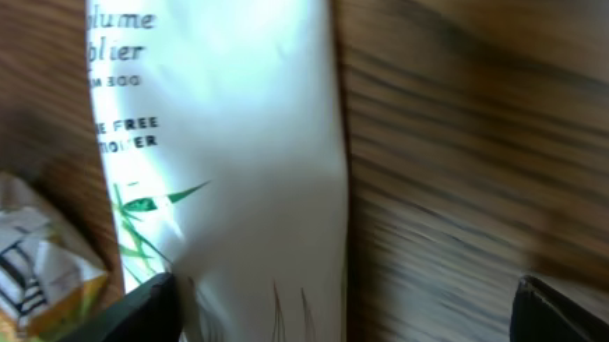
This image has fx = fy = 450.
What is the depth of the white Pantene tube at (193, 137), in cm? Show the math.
Real size ≈ 5.3 cm
Edge pixels: (99, 147), (340, 124)
Size in pixels = sqrt((340 - 99)^2 + (147 - 124)^2) = 242 px
Distance = focal length * real size / size in pixels = 450 * 5.3 / 242 = 9.9 cm
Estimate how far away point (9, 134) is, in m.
0.167
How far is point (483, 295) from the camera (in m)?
0.112
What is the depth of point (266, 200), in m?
0.100
